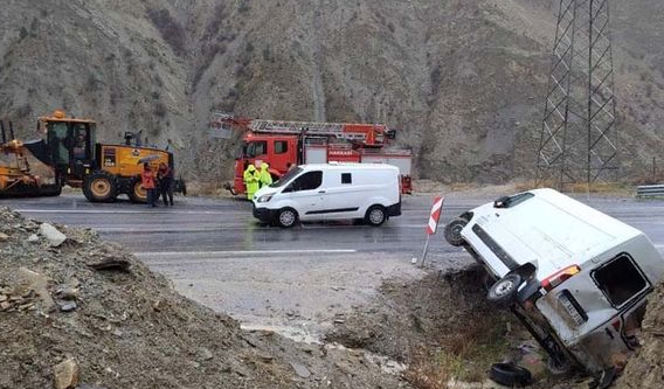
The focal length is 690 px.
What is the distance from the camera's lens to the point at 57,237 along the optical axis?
6481mm

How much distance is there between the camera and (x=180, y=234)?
15997 mm

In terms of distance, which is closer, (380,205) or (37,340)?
(37,340)

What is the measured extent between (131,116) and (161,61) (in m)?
6.51

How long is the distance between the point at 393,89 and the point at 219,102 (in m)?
12.4

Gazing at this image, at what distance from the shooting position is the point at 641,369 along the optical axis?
7.05 metres

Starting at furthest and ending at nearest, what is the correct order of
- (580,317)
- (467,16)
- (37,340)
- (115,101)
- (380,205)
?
(467,16), (115,101), (380,205), (580,317), (37,340)

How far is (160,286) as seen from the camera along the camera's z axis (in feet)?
22.6

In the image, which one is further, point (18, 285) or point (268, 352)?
point (268, 352)

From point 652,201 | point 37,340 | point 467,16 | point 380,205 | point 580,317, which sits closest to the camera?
point 37,340

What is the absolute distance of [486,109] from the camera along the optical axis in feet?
156

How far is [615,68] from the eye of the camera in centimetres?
6309

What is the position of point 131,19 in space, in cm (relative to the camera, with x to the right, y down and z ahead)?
(-1507, -1318, 5133)

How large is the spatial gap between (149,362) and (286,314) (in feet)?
13.5

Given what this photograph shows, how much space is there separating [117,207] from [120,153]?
110 inches

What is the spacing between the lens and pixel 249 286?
10.4 m

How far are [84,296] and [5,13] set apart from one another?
47.6 metres

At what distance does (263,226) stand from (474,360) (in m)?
8.77

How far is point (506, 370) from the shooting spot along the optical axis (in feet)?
31.5

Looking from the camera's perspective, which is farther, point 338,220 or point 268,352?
point 338,220

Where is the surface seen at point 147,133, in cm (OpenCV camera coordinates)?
(-1192, -394, 4424)

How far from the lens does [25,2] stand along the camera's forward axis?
154 feet

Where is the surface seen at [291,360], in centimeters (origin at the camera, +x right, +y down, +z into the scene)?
(-41, 167, 692)
